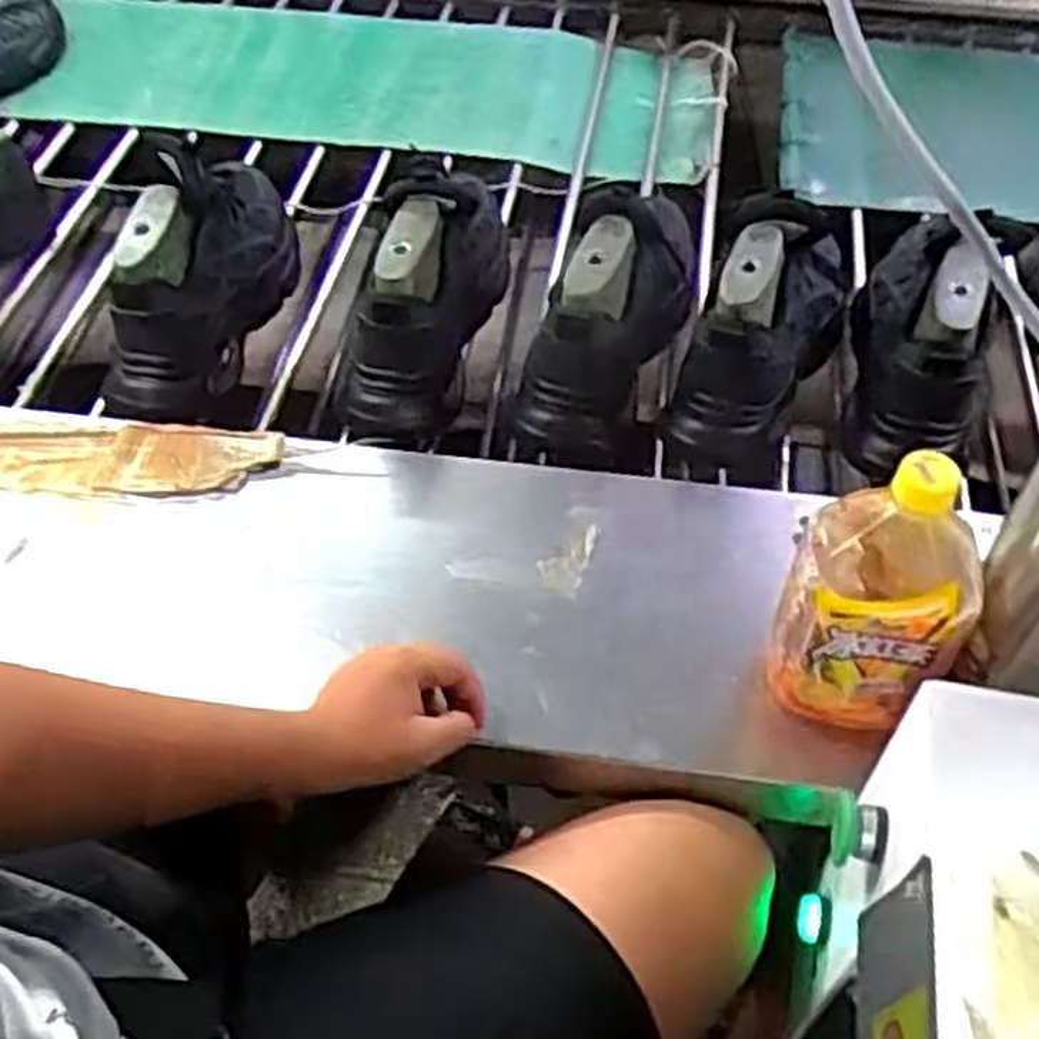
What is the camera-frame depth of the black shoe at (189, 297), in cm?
93.3
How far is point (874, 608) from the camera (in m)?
0.577
